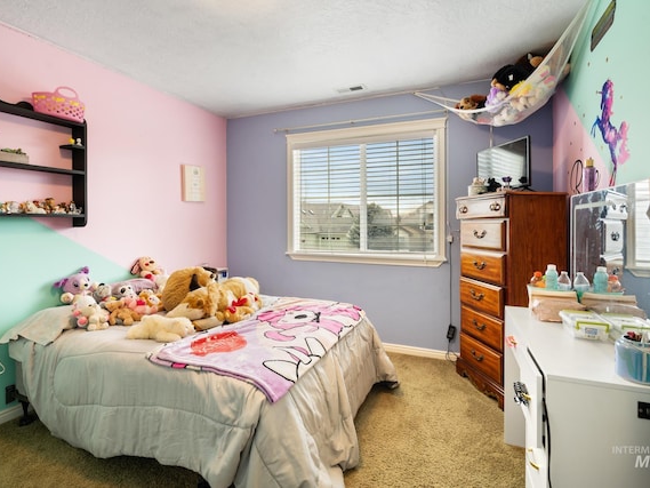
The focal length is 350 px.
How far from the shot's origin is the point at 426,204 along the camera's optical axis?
328 centimetres

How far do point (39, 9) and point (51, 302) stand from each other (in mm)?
1851

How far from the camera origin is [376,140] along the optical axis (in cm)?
342

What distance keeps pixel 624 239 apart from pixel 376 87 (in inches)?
96.8

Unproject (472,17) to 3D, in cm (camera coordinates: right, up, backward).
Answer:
(92, 141, -213)

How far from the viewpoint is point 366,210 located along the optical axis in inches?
140

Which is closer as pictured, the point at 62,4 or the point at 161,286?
the point at 62,4

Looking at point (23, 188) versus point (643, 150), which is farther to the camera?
point (23, 188)

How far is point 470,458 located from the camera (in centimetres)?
181

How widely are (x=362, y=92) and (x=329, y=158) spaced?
0.73m

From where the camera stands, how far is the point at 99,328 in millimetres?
2055

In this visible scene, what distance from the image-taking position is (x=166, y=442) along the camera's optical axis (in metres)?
1.52

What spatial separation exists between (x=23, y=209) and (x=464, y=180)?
10.8 feet

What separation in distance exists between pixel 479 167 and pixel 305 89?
1727 mm

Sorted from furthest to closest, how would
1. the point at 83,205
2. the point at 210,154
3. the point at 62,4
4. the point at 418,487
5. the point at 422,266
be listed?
1. the point at 210,154
2. the point at 422,266
3. the point at 83,205
4. the point at 62,4
5. the point at 418,487

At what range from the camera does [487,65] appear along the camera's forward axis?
9.04ft

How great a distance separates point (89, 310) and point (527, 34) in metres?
3.31

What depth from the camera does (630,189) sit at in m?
1.28

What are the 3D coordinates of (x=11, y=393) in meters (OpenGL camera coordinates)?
(-2.01, -0.96, -2.26)

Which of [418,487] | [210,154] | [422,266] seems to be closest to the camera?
[418,487]

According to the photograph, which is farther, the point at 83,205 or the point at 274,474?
the point at 83,205

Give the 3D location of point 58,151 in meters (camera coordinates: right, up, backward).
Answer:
(-1.90, 0.66, -2.50)

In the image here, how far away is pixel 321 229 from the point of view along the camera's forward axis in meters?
3.76
